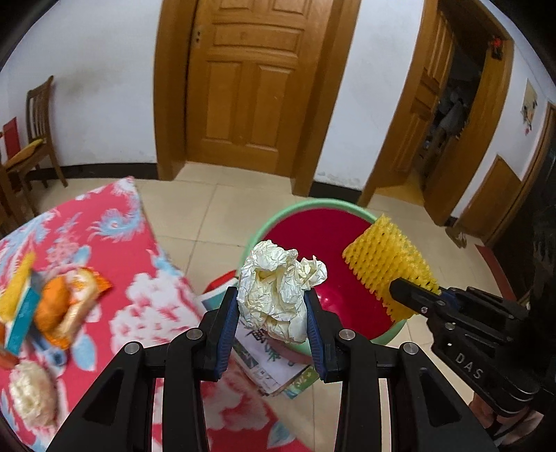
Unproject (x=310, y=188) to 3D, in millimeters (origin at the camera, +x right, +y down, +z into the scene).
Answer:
(237, -307, 1309)

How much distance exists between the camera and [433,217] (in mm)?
1555

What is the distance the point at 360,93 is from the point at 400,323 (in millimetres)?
1120

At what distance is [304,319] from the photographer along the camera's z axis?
0.350 feet

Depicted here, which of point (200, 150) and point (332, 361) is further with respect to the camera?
point (200, 150)

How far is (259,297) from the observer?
0.109 m

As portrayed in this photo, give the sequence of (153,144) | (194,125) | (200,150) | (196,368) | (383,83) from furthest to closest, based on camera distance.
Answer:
(200,150) > (194,125) > (153,144) > (383,83) > (196,368)

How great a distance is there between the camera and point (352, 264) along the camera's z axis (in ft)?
0.607

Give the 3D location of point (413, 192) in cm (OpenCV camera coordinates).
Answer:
(144.0, -46.6, 182.3)

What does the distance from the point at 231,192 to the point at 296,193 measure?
409 mm

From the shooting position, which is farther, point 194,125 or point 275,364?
point 194,125

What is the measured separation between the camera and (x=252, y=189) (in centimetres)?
131.5

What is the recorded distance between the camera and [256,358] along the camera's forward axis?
0.403 metres

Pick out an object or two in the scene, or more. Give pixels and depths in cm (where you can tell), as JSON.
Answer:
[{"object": "orange wrapper", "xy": [66, 306]}, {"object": "red flowered cloth", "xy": [115, 275], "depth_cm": 19.0}]

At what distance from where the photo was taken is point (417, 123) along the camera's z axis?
1289 mm

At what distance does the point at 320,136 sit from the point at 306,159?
166 mm

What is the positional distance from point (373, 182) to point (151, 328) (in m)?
1.412

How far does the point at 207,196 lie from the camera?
1.197 metres
